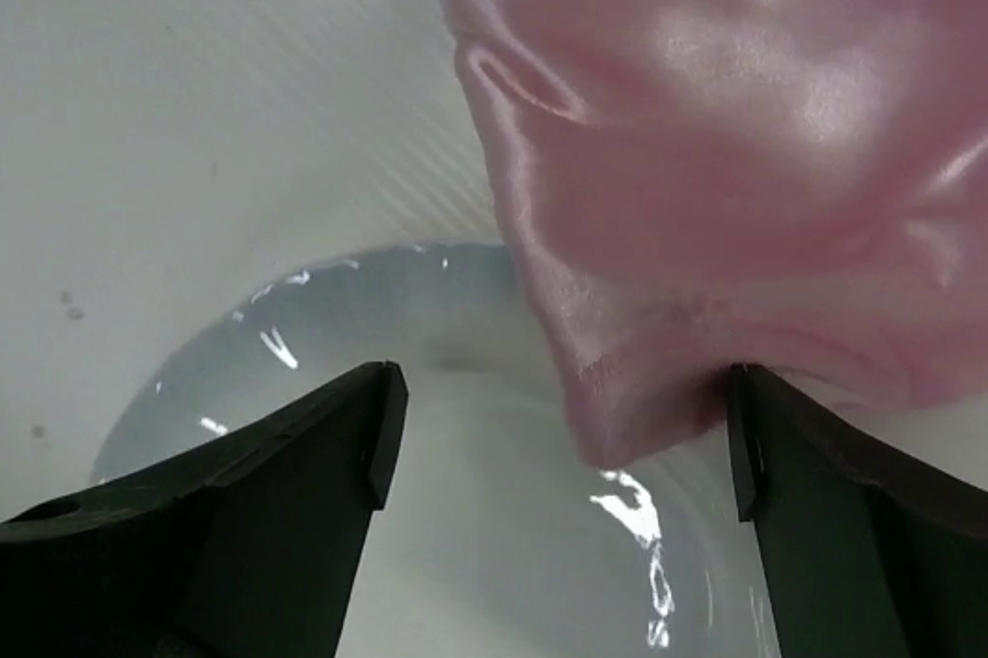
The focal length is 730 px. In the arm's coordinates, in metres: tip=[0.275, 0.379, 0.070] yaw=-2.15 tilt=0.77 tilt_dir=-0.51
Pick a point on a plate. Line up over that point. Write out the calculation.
Plate: pixel (446, 595)
Where the gripper would land: (565, 375)
Gap right in the image: about -0.039 m
Gap up in the image: about -0.075 m
Image right, in the arm's axes = (cos(yaw), sin(yaw)) = (cos(-2.15), sin(-2.15)) = (-0.547, -0.837)
Image up, in the arm's axes = (-sin(yaw), cos(yaw)) = (0.837, -0.547)
Move = gap right * image right + gap up * image up = -0.039 * (-0.547, -0.837) + (-0.075) * (0.837, -0.547) = (-0.041, 0.074) m
Goal = tip + move = (0.275, 0.379) + (-0.041, 0.074) = (0.234, 0.453) m
Length of the move = sqrt((-0.041)^2 + 0.074^2) = 0.085 m
Lined up before moving (within 0.02 m)? 0.085 >= 0.02, so no
